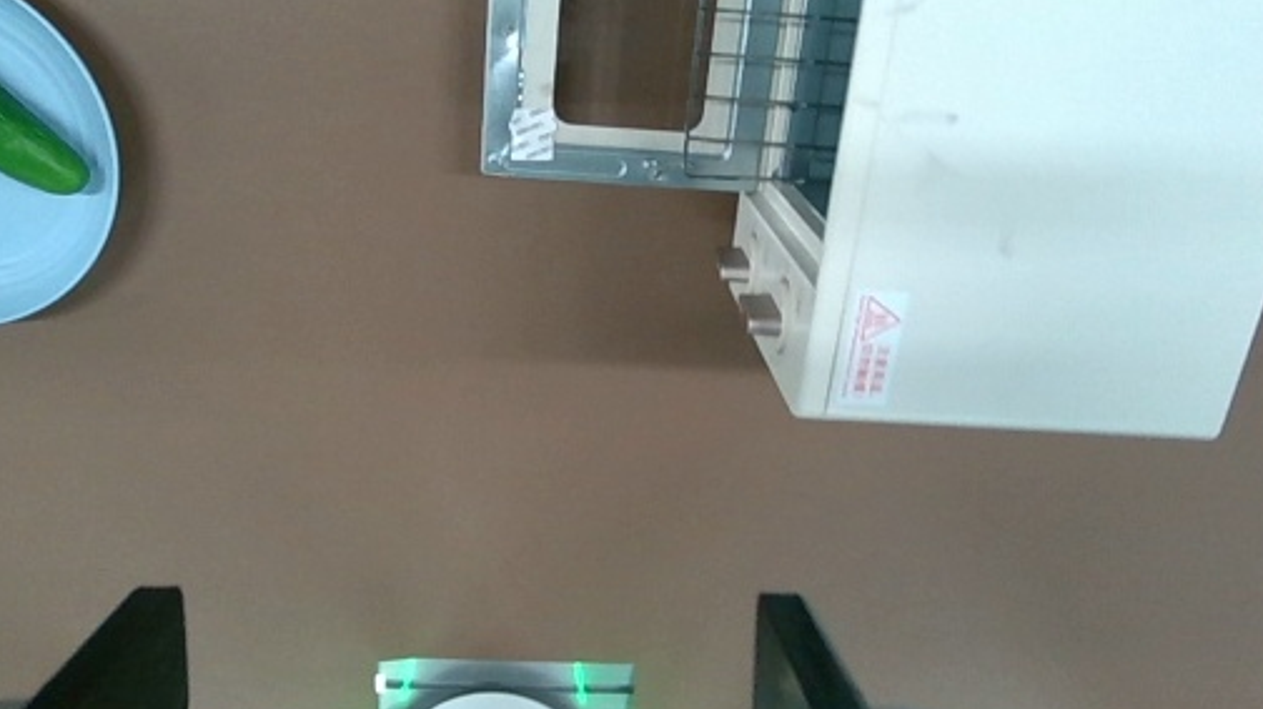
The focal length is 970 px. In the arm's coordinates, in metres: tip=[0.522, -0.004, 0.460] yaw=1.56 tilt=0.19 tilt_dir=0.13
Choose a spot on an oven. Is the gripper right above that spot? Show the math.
Oven: at (1091, 36)
Going straight down, the gripper lands at: (514, 122)
Offset right in the image ≈ 0.232 m
Offset up in the image ≈ 0.061 m
Image right, in the arm's axes = (cos(yaw), sin(yaw)) = (cos(1.56), sin(1.56)) = (0.011, 1.000)
Image up, in the arm's axes = (-sin(yaw), cos(yaw)) = (-1.000, 0.011)
Move = offset right × image right + offset up × image up = 0.232 × (0.011, 1.000) + 0.061 × (-1.000, 0.011) = (-0.058, 0.233) m
Target = tip + move = (0.522, -0.004) + (-0.058, 0.233) = (0.464, 0.229) m
Distance to move = √((-0.058)² + 0.233²) = 0.240 m
Lined up (within 0.02 m)? 0.240 ≥ 0.02, so no
